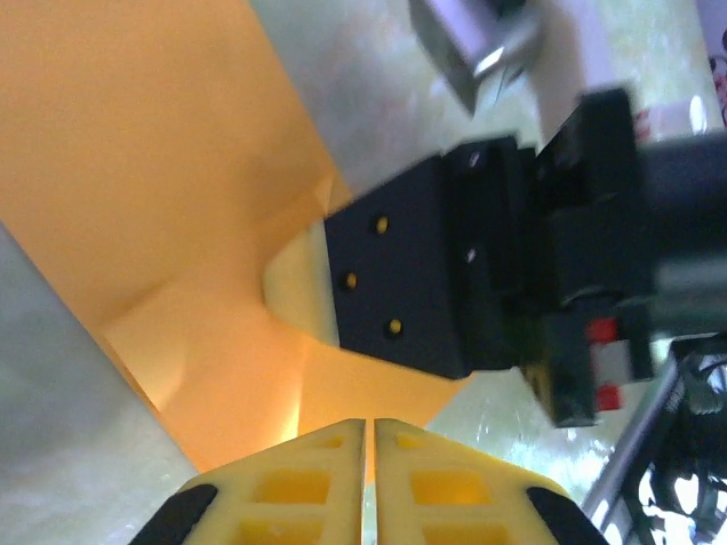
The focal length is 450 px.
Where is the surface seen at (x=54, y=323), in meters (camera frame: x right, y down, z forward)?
(-0.082, 0.014, 0.118)

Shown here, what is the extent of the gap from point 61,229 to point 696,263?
15.6cm

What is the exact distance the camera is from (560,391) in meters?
0.09

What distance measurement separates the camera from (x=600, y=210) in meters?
0.09

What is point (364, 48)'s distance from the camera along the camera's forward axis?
7.27 inches

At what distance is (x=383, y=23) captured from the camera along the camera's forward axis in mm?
192

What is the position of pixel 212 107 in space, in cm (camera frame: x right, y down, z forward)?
(-4.9, -5.4, 14.6)

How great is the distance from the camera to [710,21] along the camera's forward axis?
0.45m

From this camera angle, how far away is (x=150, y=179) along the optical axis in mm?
134

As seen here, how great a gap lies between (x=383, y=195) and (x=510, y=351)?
5.3cm

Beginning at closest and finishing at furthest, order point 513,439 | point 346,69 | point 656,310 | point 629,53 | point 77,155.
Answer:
point 656,310, point 77,155, point 346,69, point 513,439, point 629,53

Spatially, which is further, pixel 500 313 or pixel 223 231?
pixel 223 231

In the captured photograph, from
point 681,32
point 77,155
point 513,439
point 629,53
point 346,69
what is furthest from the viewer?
point 681,32

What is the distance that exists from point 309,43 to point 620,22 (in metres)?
0.28

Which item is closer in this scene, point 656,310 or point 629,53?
point 656,310

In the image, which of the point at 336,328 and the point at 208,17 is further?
the point at 208,17

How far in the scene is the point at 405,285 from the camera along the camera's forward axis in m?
0.12

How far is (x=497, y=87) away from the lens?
0.14 meters

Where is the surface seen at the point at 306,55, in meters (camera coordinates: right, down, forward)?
(-0.021, -0.082, 0.168)

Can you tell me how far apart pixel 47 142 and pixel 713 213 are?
162 millimetres

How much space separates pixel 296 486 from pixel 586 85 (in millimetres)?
114

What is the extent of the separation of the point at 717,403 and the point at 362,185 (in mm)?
322

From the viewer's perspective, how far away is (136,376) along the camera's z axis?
12.9 cm
